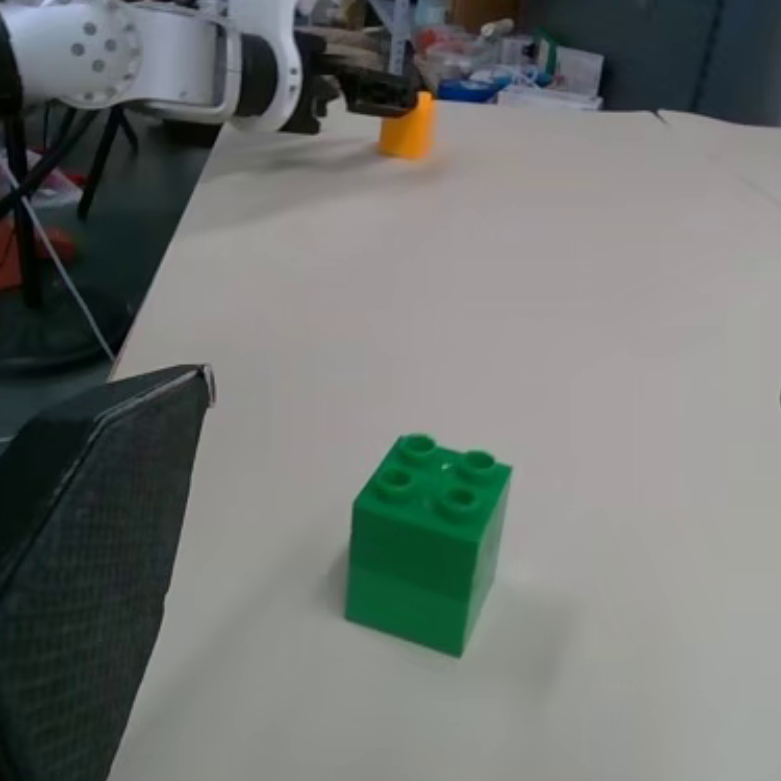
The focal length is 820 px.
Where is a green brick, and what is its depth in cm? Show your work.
Pixel: (430, 513)
Opposite edges: (397, 634), (450, 449)
Span in pixels = sqrt((450 - 397)^2 + (634 - 449)^2) = 192 px
Physical span: about 4.7 cm
Distance = focal length * physical span / span in pixels = 820 * 4.7 / 192 = 20.1 cm
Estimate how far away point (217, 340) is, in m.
0.325
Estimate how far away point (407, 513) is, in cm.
19.1
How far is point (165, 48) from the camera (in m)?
0.413
